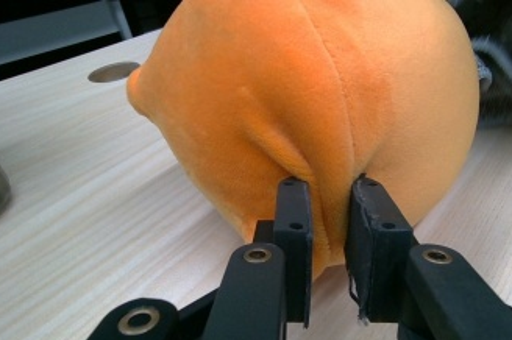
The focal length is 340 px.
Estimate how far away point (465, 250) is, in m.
0.150
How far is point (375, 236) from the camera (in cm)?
7.3
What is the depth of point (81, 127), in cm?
25.5
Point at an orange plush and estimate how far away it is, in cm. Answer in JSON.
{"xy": [316, 89], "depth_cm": 9.9}
